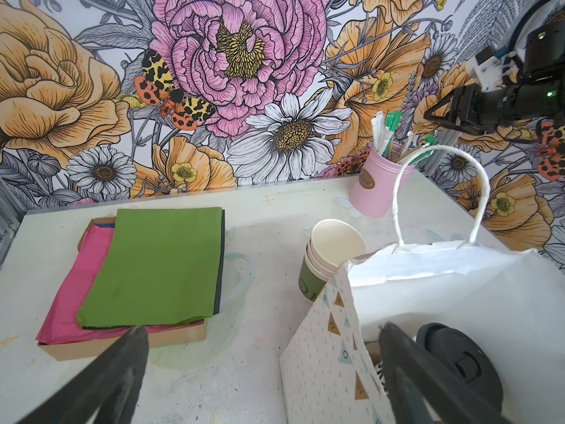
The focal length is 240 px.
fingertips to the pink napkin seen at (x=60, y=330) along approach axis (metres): 0.157
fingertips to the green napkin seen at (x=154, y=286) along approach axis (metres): 0.223
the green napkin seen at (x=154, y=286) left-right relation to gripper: left
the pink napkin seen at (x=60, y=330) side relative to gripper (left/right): left
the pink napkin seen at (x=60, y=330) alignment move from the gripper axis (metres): left: 0.273 and down: 0.199
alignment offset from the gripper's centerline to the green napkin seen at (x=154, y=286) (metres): left: 0.171 and down: 0.190
